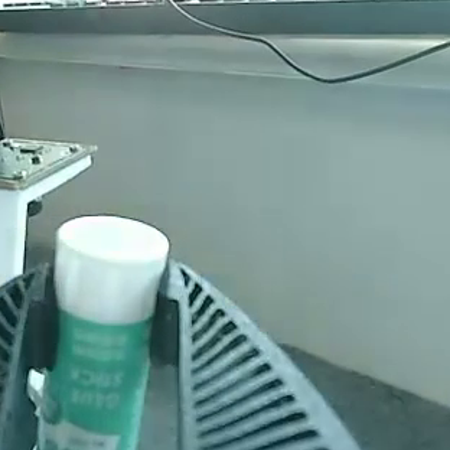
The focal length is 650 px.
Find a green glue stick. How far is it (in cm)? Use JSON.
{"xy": [110, 266], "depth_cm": 11.3}
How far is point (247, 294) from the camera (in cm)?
56.0
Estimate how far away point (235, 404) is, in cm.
9.0
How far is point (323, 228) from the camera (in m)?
0.487
